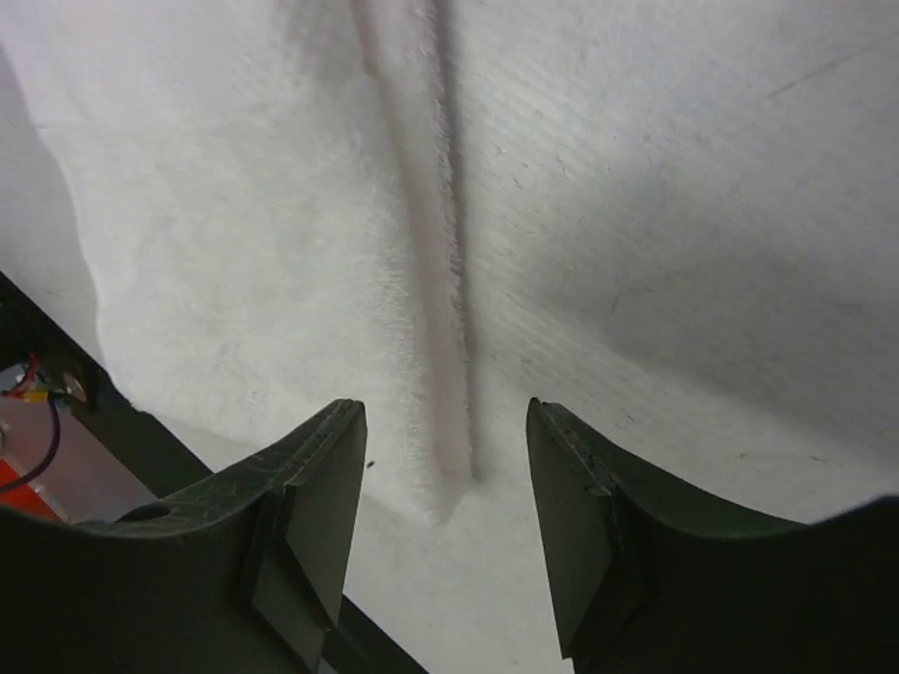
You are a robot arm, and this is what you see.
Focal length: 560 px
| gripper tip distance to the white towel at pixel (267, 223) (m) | 0.104 |
